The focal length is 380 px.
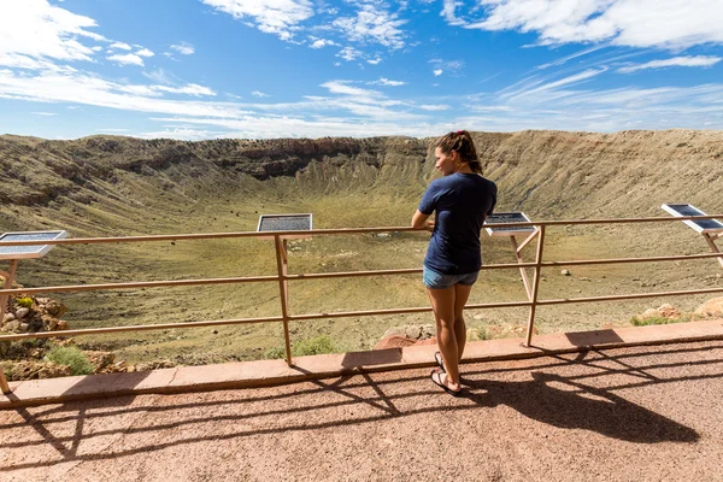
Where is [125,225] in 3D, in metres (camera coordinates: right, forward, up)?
(-22.70, 36.25, 1.45)

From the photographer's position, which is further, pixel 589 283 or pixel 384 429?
pixel 589 283

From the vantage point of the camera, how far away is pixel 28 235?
3.39 meters

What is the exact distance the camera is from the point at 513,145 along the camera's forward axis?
180ft

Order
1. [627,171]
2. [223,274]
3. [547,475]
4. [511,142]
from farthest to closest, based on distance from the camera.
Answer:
1. [511,142]
2. [627,171]
3. [223,274]
4. [547,475]

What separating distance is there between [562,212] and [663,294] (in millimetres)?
39805

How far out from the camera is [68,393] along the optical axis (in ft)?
9.91

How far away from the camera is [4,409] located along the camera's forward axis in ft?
9.65

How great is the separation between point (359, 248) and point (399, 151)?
43.9 m

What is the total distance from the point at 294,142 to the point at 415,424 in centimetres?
7218

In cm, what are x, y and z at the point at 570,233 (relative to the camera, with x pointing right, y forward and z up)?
(1749, 3147, 66)

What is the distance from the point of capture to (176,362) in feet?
30.9

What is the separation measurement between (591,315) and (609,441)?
46.7ft

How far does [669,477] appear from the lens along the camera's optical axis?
2.26 metres

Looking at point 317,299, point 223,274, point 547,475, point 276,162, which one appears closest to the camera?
point 547,475

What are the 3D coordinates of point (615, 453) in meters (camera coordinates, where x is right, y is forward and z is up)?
(1.65, 2.44, -1.38)

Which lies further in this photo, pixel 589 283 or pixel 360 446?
pixel 589 283

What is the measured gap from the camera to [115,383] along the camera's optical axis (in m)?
3.17

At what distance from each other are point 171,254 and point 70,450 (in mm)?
28676

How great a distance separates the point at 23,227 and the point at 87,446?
106 feet

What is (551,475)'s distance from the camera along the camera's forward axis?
2.29 meters

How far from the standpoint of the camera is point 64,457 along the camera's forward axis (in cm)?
248
